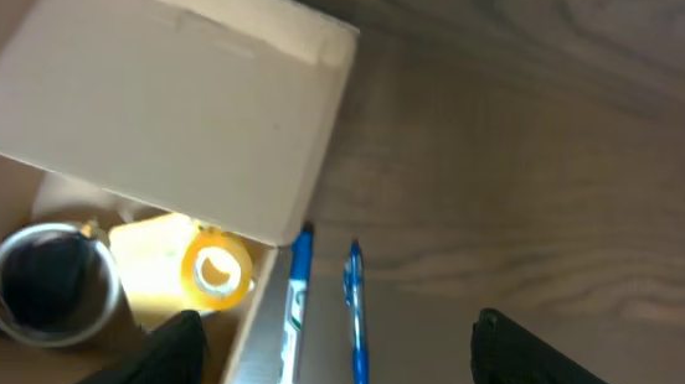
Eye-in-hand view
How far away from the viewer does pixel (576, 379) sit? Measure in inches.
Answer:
It's roughly 2.4 in from the lens.
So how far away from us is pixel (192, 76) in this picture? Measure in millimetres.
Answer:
That's 253 mm.
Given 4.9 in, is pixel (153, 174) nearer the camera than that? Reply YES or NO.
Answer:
NO
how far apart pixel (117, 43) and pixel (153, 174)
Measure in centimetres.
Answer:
8.7 cm
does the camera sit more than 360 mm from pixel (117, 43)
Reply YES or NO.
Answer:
NO
